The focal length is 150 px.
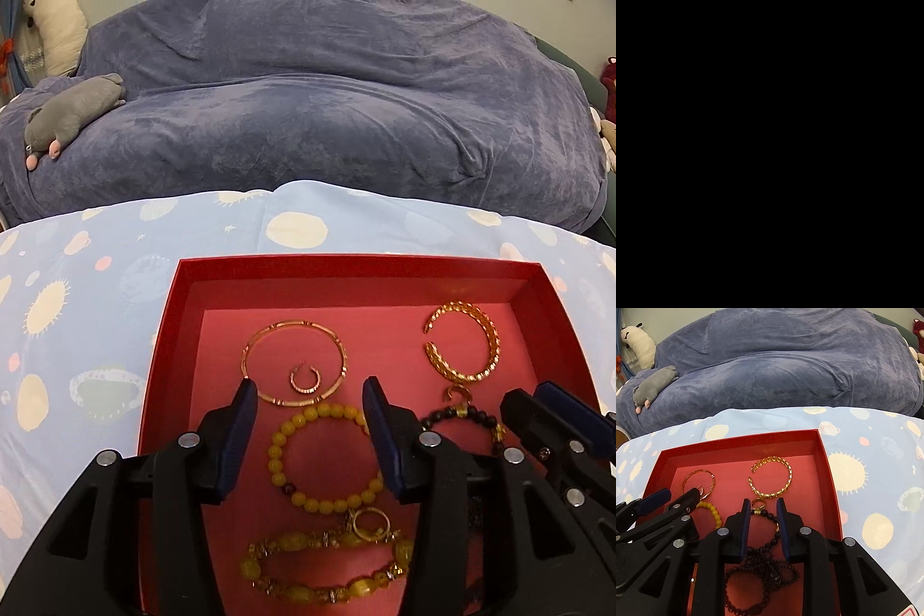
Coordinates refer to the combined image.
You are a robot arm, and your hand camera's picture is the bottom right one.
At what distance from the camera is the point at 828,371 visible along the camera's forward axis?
558mm

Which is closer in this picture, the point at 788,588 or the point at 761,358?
the point at 788,588

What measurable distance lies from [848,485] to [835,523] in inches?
3.01

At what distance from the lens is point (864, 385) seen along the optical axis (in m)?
0.54

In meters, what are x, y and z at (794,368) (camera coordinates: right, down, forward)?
(0.119, -0.433, 0.577)

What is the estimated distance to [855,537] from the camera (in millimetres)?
130

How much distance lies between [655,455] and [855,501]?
15.93 inches

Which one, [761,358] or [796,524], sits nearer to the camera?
[796,524]

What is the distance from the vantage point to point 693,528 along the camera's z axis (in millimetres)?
84

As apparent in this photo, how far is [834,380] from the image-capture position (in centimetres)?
56.8

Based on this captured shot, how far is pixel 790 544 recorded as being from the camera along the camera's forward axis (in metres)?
0.07

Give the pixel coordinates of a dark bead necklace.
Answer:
[762,581]

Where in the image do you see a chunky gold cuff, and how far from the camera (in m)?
(771, 476), 0.194 m

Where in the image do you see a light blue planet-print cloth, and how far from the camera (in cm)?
(881,473), 16.9 cm

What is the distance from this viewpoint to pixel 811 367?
56.8cm

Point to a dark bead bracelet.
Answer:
(773, 521)

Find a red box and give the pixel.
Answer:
(831,479)

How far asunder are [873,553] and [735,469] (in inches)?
8.54

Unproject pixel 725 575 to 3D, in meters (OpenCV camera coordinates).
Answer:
(-0.048, 0.125, 0.122)

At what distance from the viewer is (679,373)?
934 millimetres

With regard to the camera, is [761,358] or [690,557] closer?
[690,557]

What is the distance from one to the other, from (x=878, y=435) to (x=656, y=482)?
0.38 m
